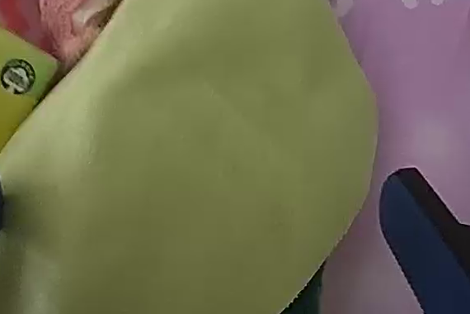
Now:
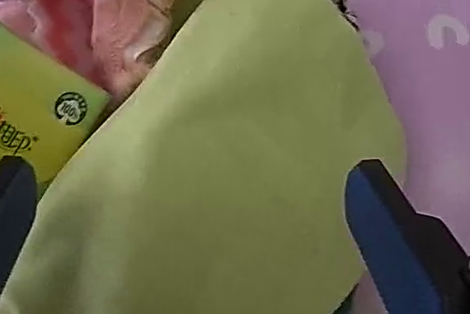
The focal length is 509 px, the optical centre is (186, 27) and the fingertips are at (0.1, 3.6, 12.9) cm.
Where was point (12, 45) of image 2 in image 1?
out of view
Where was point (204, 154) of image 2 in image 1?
[157, 122]
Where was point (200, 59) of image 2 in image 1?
[151, 19]
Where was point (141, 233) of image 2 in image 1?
[90, 210]
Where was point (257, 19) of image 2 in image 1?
out of view
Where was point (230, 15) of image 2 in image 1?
out of view
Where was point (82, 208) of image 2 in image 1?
[28, 184]
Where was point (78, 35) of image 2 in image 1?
[29, 0]
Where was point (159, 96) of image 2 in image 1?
[108, 60]
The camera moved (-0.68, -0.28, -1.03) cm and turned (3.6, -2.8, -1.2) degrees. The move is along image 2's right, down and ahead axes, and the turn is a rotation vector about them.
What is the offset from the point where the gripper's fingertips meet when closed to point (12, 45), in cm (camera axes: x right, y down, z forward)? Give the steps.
In image 1: out of view, so can't triangulate
Estimated depth ≈ 15.5 cm
Right of the camera ≈ -5.5 cm
Down from the camera ≈ 0.5 cm
From the fingertips = (right, down, depth) - fingertips = (-5.5, 0.5, 15.5) - (0.1, 3.6, 12.9) = (-5.6, -3.1, 2.6) cm
Would closing now pinch that exact spot? no
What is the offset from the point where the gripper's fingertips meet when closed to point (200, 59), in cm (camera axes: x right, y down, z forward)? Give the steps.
In image 1: (151, 19)
Lens distortion: small
Without the rotation = (151, 19) rotated by (-3.6, 2.8, 1.2) degrees = (176, 51)
Disparity in x = 176 - 200 = -24 px
Pixels from centre = 176 - 186 = -10 px
Depth = (focal length · move right - pixels from centre · move ahead) / disparity = (509 · (-0.68) - (-10) · (-1.03)) / (-24) = (-346.12 - 10.3) / (-24) = -356.42 / (-24) = 14.9 cm
Right of the camera = (x - centre x) · depth / focal length = (200 - 186) · 14.9 / 509 = 0.4 cm
Down from the camera = (y - centre y) · depth / focal length = (59 - 27) · 14.9 / 509 = 0.9 cm
From the fingertips = (right, down, depth) - fingertips = (0.4, 0.9, 14.9) - (0.1, 3.6, 12.9) = (0.3, -2.7, 2.0) cm
Would closing now pinch that exact spot? no
